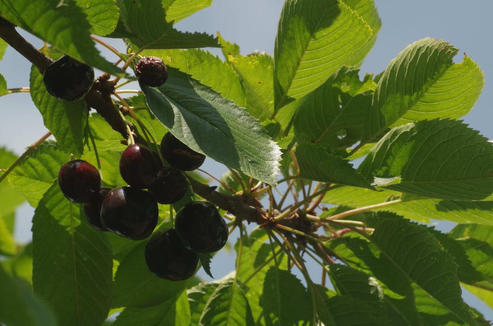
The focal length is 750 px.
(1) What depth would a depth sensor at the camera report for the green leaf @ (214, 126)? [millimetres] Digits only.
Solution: 259
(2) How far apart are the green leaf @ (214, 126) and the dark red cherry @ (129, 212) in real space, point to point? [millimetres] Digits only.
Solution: 45
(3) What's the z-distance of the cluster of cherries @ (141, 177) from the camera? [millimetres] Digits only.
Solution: 271
